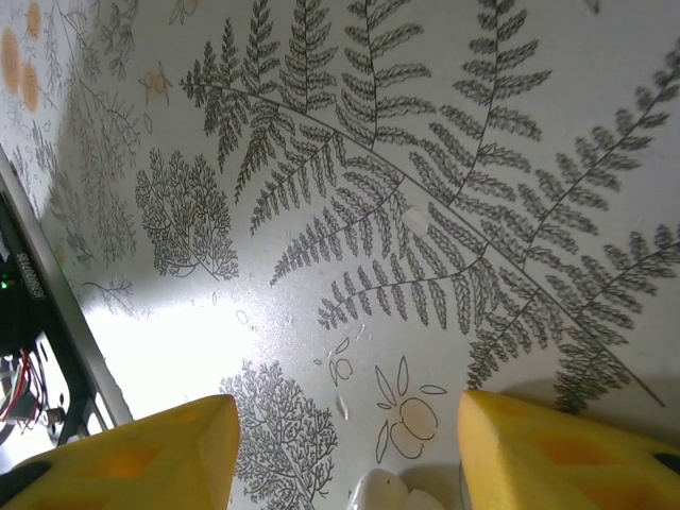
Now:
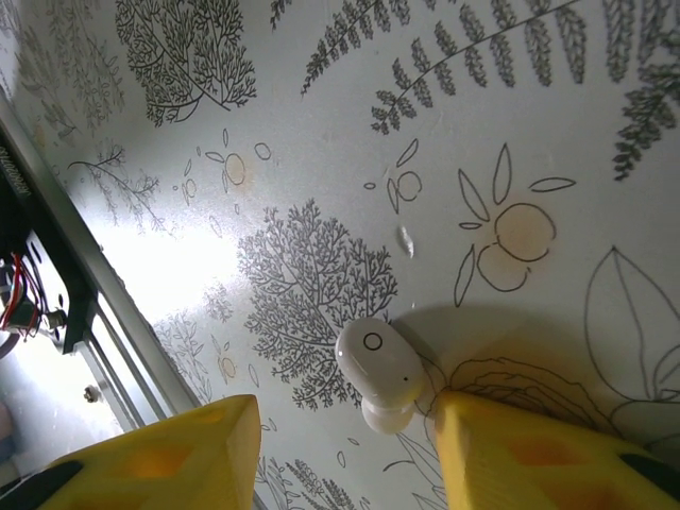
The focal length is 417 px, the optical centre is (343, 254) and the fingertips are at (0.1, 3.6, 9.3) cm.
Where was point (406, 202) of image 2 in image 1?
[342, 380]
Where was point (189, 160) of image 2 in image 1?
[185, 308]
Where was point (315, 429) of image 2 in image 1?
out of view
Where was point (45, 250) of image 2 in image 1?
[52, 350]
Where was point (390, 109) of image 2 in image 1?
[330, 313]
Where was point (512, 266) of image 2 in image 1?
[412, 440]
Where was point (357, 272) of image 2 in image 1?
[309, 423]
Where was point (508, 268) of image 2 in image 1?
[410, 441]
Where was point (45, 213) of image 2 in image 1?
[56, 317]
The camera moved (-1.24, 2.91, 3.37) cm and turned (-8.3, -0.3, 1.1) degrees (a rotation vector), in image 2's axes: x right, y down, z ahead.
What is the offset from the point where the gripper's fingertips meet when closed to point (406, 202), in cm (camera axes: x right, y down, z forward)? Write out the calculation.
Match in image 1: (342, 380)
Lens distortion: small
Without the rotation = (342, 380) rotated by (8.3, 0.3, -1.1) degrees = (346, 316)
Disparity in y = 316 - 202 = 114 px
Pixels from centre = 316 - 254 = 62 px
Depth = (focal length × move down - pixels from centre × move ahead) / disparity = (417 × 2.91 - 62 × 3.37) / 114 = (1213.47 - 208.94) / 114 = 1004.53 / 114 = 8.8 cm
Right of the camera = (x - centre x) × depth / focal length = (406 - 343) × 8.8 / 417 = 1.3 cm
Down from the camera = (y - centre y) × depth / focal length = (202 - 254) × 8.8 / 417 = -1.1 cm
From the fingertips = (right, down, depth) - fingertips = (1.3, -1.1, 8.8) - (0.1, 3.6, 9.3) = (1.2, -4.7, -0.5) cm
Would closing now pinch that exact spot? no
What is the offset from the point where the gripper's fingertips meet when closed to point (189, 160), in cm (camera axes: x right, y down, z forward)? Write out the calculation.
Match in image 1: (185, 308)
Lens distortion: small
Without the rotation = (185, 308) rotated by (8.3, 0.3, -1.1) degrees = (189, 250)
Disparity in y = 250 - 160 = 90 px
Pixels from centre = 250 - 254 = -4 px
Depth = (focal length × move down - pixels from centre × move ahead) / disparity = (417 × 2.91 - (-4) × 3.37) / 90 = (1213.47 - (-13.48)) / 90 = 1226.95 / 90 = 13.6 cm
Right of the camera = (x - centre x) × depth / focal length = (189 - 343) × 13.6 / 417 = -5.0 cm
Down from the camera = (y - centre y) × depth / focal length = (160 - 254) × 13.6 / 417 = -3.1 cm
From the fingertips = (right, down, depth) - fingertips = (-5.0, -3.1, 13.6) - (0.1, 3.6, 9.3) = (-5.1, -6.7, 4.3) cm
Would closing now pinch that exact spot? no
